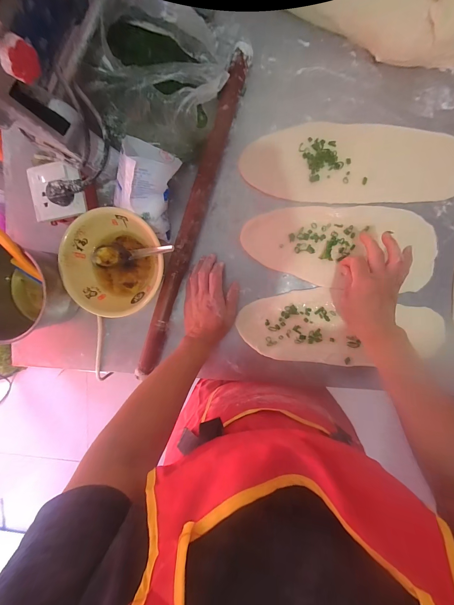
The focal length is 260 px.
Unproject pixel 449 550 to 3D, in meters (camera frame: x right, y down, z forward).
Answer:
(0.143, 0.159, 0.168)

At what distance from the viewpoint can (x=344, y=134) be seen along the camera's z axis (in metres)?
0.411

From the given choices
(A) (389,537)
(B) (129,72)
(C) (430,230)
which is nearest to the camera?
(A) (389,537)

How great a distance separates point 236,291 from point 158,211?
0.598 ft

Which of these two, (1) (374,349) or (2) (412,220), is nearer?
(1) (374,349)

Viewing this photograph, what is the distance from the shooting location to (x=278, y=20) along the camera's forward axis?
41.6cm

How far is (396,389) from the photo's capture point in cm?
35.2

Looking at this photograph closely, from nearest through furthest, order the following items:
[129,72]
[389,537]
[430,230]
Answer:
[389,537], [129,72], [430,230]

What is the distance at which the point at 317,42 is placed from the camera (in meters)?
0.415

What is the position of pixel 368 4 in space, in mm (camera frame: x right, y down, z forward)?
(205, -433, 379)

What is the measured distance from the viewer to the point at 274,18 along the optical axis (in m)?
0.416

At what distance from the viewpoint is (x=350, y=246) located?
431 millimetres

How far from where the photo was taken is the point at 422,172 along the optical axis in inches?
16.05

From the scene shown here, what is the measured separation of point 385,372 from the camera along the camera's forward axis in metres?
0.359

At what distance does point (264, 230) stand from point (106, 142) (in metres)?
0.272

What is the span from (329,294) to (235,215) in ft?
0.681

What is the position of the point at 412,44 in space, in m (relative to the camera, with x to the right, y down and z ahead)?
(0.267, -0.372, 0.376)

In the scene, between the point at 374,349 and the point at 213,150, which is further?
the point at 213,150

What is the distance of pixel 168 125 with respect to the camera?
0.370m

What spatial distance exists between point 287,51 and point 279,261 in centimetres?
33.8

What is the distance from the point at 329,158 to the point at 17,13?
0.432m

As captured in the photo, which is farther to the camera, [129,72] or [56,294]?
[56,294]

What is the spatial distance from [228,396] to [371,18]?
63.4cm
